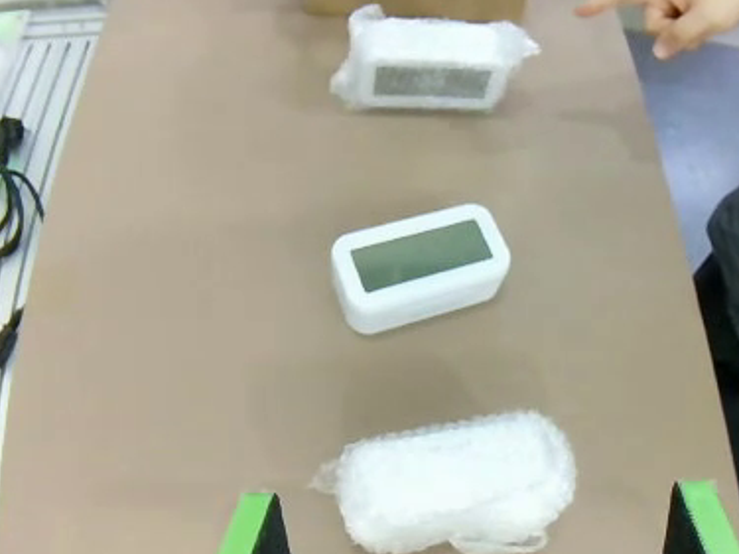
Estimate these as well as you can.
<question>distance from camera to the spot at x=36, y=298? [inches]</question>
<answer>About 22.6 inches.</answer>
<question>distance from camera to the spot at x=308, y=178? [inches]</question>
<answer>About 25.5 inches.</answer>
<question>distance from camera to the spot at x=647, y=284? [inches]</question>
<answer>About 24.1 inches.</answer>
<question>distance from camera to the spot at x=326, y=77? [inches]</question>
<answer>About 28.0 inches.</answer>
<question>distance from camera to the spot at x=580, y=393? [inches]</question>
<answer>About 22.0 inches.</answer>
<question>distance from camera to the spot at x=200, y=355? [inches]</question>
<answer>About 22.0 inches.</answer>
